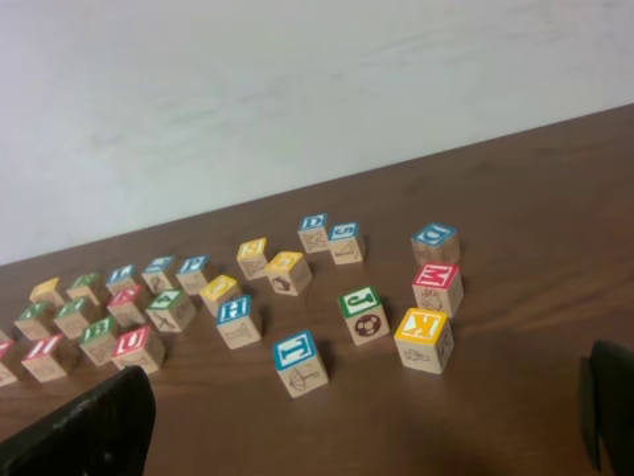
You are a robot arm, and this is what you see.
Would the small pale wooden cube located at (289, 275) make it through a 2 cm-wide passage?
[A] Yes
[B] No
[B] No
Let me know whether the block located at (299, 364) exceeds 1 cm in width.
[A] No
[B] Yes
[B] Yes
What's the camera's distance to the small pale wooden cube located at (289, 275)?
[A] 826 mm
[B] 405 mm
[B] 405 mm
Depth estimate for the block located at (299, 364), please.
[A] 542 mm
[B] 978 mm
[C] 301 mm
[C] 301 mm
